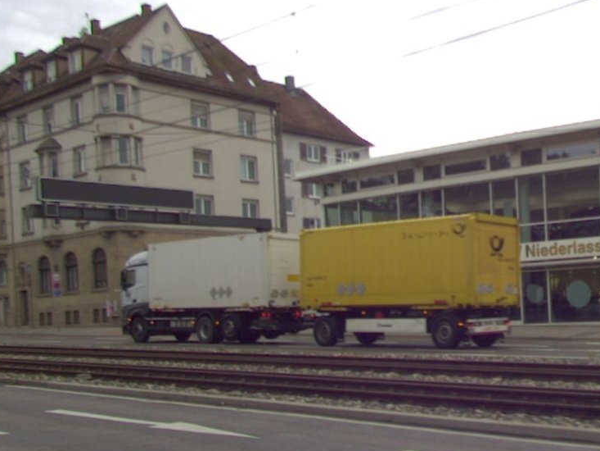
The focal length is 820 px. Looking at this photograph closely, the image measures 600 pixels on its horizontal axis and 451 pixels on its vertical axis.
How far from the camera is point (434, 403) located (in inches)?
448

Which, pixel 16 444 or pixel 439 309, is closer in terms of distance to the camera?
pixel 16 444

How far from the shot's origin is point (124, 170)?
59.4 metres

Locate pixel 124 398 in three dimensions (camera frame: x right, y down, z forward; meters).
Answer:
(-3.07, 3.03, 15.18)

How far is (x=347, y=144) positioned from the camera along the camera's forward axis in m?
70.9

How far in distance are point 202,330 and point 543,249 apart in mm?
14281

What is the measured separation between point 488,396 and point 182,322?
948 inches

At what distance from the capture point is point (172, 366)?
2233cm

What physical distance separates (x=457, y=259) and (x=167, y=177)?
37382 millimetres

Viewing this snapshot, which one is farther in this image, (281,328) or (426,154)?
(426,154)

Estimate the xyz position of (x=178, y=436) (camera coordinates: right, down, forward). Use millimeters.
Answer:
(-1492, 2588, 10550)

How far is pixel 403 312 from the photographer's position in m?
25.6

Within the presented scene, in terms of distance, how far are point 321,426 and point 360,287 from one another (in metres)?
15.8

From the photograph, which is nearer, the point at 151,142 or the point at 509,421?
the point at 509,421

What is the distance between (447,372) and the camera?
16116mm

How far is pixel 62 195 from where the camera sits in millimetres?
37524

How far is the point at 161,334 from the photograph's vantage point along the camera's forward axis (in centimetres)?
3460

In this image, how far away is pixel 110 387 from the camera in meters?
17.5

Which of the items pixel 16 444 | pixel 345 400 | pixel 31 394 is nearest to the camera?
pixel 16 444

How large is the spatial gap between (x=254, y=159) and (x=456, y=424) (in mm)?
54625

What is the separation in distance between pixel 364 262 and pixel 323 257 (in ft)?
6.29

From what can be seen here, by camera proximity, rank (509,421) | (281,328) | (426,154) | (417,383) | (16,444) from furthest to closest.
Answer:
(426,154)
(281,328)
(417,383)
(16,444)
(509,421)

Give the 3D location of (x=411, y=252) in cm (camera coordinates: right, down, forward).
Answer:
(347, 80, 2517)
